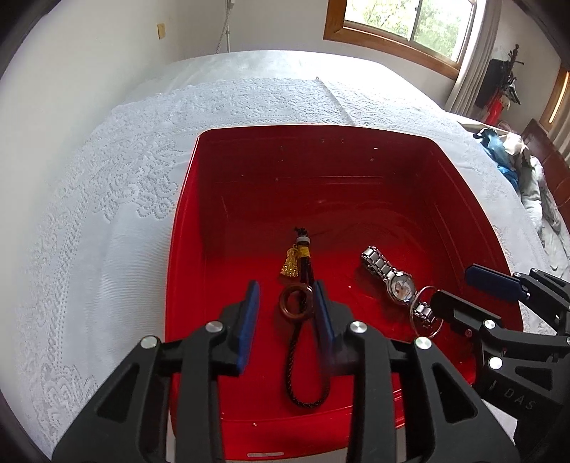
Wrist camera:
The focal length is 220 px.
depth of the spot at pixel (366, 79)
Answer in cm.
Maybe 48.2 cm.
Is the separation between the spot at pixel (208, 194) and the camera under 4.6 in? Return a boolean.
false
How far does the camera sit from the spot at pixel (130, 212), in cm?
Looks like 20.0 cm.
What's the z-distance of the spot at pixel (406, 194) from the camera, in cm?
Its depth is about 23.0 cm.
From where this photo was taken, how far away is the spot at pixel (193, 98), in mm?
Around 350 mm.
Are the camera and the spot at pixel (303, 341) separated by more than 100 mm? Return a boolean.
true
